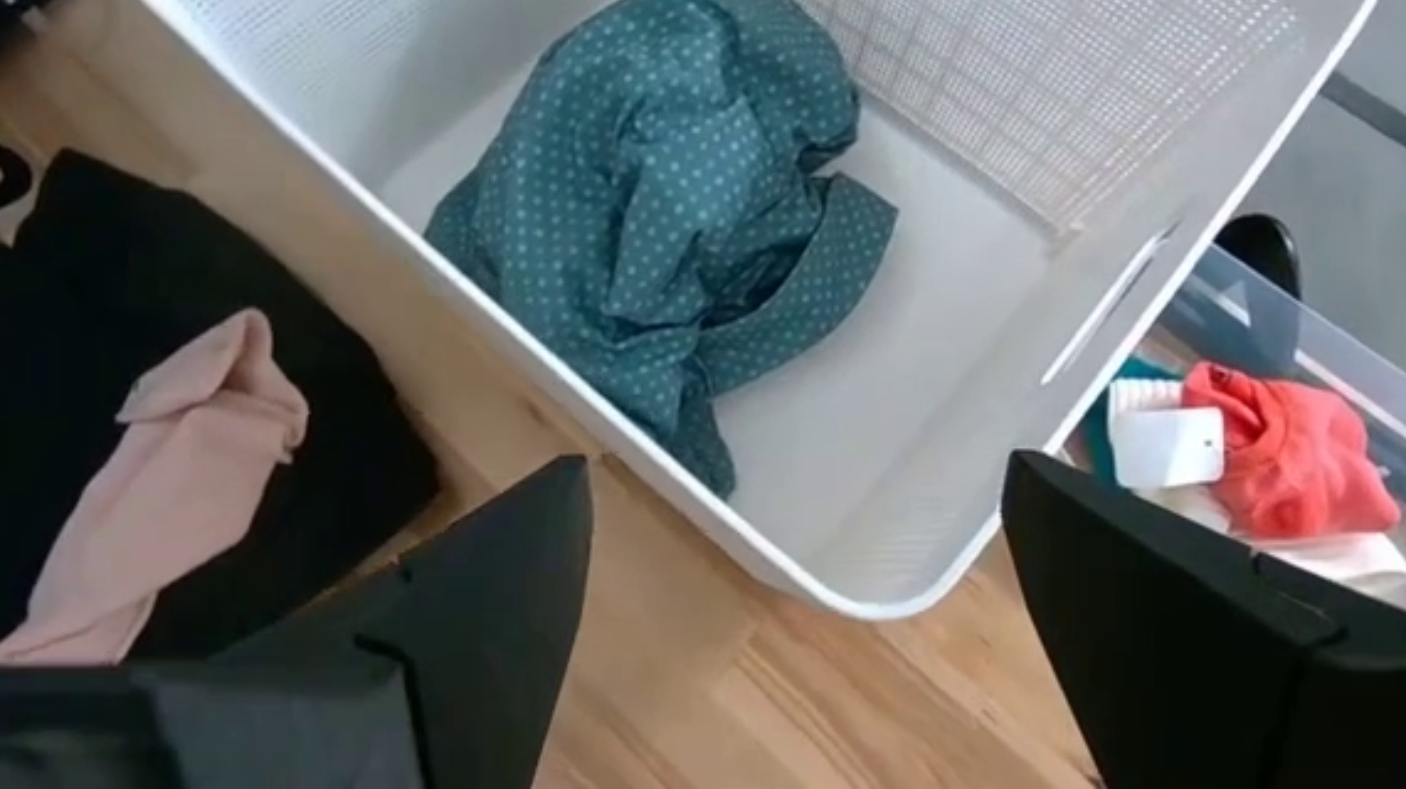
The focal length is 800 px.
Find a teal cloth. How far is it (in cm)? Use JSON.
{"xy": [659, 186], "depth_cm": 33.3}
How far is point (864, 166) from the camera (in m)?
0.487
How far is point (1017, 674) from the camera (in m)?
0.394
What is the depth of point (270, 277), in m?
0.418
